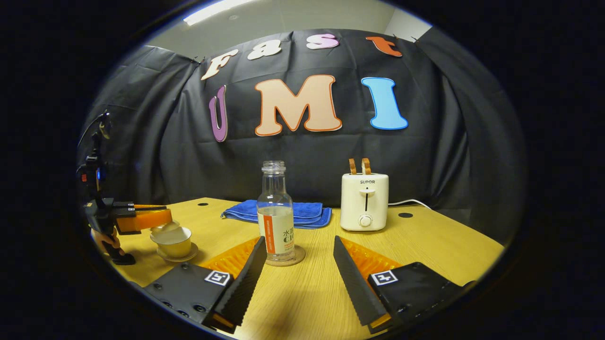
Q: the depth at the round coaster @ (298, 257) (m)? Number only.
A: 0.241
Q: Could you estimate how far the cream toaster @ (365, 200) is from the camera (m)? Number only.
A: 0.328
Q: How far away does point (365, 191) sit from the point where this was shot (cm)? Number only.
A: 31.7
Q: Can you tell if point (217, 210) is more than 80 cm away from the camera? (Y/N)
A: N
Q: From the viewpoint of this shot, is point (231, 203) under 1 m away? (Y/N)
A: Y
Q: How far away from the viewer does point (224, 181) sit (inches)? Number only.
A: 28.1
